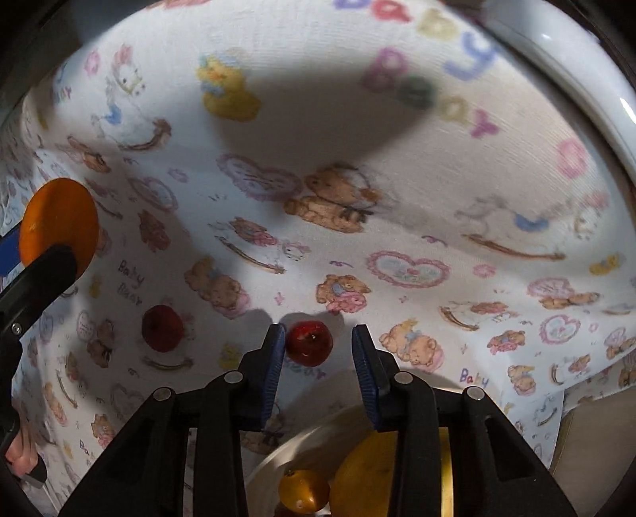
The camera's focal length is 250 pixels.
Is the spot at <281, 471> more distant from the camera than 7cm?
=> yes
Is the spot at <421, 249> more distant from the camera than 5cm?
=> yes
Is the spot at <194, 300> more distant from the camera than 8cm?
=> yes
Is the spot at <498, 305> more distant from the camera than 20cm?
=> no
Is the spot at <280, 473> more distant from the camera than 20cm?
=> no
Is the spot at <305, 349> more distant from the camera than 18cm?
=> no
